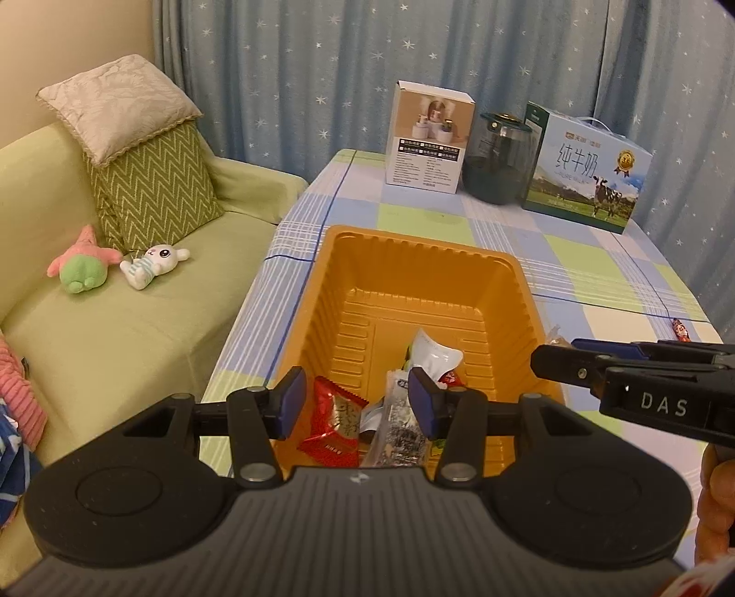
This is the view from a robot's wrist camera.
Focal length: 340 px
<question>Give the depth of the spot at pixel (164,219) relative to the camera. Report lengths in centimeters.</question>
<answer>About 91.2 centimeters.</answer>
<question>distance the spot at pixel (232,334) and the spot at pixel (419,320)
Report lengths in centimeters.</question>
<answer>About 19.6 centimeters.</answer>
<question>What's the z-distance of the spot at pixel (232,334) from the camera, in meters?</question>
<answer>About 0.329 meters.</answer>
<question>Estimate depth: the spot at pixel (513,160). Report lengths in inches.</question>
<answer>About 21.8 inches.</answer>
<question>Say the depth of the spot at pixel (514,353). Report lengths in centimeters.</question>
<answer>About 29.5 centimeters.</answer>
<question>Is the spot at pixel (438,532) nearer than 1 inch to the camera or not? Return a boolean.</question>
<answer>False</answer>
